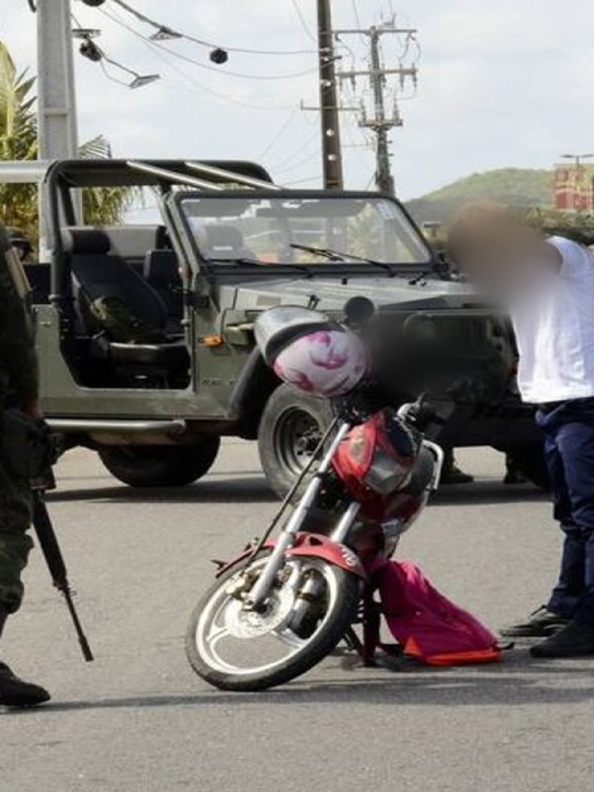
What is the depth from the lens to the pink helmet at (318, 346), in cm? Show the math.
Opposite edges: (255, 320), (362, 381)
Physical size across the view ≈ 38.3 cm
Size in pixels = sqrt((362 - 255)^2 + (381 - 320)^2) = 123 px
Focal length ≈ 2530 px
Depth = focal length * physical size / size in pixels = 2530 * 38.3 / 123 = 787.8 cm
